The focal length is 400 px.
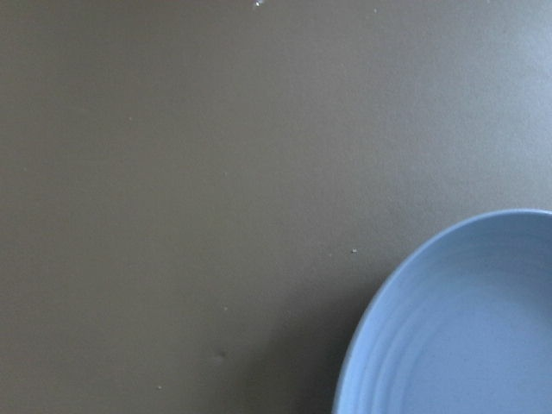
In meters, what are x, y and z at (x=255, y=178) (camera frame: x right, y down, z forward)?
(-0.011, -0.016, 0.207)

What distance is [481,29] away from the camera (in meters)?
0.27

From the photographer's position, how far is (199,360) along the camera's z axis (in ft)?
0.59

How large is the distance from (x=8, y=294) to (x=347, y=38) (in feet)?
0.73

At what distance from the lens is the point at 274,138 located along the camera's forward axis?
21.5cm

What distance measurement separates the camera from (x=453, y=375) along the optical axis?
0.20 m

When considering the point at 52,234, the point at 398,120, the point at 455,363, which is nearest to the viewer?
the point at 52,234

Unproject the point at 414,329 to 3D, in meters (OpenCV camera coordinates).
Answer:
(0.068, 0.059, 0.197)

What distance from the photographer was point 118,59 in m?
0.21

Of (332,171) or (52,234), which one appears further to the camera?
(332,171)

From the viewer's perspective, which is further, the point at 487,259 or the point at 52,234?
the point at 487,259

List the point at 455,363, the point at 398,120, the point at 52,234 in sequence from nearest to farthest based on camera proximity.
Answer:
the point at 52,234, the point at 455,363, the point at 398,120

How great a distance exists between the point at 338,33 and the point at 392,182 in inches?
3.82

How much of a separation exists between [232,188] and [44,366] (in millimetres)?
112

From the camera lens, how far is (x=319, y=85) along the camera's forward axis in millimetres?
230

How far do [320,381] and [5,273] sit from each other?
148mm

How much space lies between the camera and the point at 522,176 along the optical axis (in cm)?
24.8

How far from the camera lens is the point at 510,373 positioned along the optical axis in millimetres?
207

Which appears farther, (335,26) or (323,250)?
(335,26)

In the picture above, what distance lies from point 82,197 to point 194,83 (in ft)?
0.27

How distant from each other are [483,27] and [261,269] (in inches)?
8.89

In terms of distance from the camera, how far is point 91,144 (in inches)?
7.56

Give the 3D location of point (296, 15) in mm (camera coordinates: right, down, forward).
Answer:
(12, -116, 239)
